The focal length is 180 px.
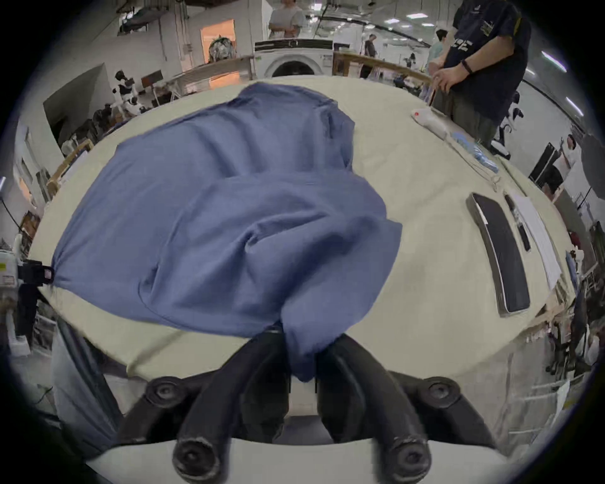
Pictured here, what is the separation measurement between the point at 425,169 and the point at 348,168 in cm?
12.2

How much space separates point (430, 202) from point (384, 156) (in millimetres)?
92

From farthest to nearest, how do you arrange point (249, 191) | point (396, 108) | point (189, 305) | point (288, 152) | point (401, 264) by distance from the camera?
1. point (396, 108)
2. point (288, 152)
3. point (249, 191)
4. point (401, 264)
5. point (189, 305)

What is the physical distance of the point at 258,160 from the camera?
0.605ft

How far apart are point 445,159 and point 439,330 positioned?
284 mm

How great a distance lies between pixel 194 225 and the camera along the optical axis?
146 mm

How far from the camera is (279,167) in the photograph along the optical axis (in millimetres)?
173

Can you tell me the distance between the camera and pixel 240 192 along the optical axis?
0.518ft

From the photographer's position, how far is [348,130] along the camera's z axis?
0.754ft

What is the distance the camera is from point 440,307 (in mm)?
112

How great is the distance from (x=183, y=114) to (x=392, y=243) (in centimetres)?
65.0

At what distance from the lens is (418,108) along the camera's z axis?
16.73 inches

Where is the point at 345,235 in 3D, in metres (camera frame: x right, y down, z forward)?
(0.034, -0.005, 0.138)

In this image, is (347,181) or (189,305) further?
(347,181)

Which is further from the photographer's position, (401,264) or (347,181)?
(347,181)

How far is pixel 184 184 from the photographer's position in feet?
0.566

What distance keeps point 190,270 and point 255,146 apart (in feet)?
0.601

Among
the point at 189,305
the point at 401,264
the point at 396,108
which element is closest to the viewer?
the point at 189,305

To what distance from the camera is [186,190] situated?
16.9 centimetres

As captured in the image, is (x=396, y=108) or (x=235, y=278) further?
(x=396, y=108)

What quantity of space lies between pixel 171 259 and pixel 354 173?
0.206m

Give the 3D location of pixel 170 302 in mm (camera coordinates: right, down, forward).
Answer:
(-107, 49, 114)

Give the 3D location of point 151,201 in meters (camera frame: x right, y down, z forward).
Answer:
(-0.184, -0.050, 0.164)
